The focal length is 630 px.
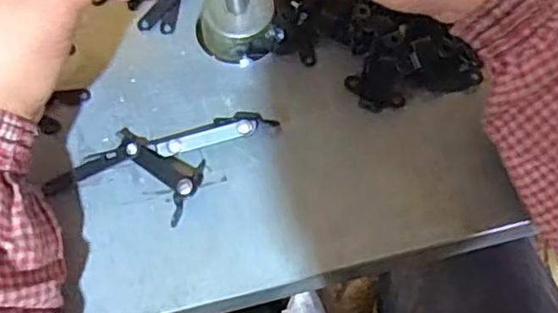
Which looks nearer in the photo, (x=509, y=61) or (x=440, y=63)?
(x=509, y=61)

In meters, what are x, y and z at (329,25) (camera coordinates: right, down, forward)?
(0.030, -0.076, 0.361)

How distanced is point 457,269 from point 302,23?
26.3 cm

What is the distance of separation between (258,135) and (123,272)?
0.10m

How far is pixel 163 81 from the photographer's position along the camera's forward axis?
355 millimetres

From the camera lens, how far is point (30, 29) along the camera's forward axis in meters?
0.26

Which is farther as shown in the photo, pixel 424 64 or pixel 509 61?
pixel 424 64

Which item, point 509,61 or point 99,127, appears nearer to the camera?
point 509,61

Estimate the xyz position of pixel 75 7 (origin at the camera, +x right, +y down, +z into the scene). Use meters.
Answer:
(-0.086, -0.063, 0.271)

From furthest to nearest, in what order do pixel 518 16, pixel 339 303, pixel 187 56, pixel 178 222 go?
pixel 339 303 → pixel 187 56 → pixel 178 222 → pixel 518 16

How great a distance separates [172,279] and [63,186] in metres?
0.07

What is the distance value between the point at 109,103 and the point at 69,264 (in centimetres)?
8.9

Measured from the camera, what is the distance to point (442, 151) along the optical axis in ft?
1.10

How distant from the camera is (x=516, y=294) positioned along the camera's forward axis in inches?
19.61

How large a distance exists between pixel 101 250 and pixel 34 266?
48 millimetres

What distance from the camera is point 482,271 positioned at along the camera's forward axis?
20.06 inches

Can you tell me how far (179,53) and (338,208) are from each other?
0.13 m

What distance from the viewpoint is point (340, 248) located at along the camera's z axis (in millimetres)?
317

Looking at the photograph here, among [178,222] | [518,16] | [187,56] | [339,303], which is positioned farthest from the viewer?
[339,303]

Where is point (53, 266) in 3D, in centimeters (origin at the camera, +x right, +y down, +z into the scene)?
(-9.6, 4.7, 28.4)

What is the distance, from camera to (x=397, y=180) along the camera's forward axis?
33.3 cm

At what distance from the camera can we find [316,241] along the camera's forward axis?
0.32 metres

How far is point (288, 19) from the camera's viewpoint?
0.36 metres
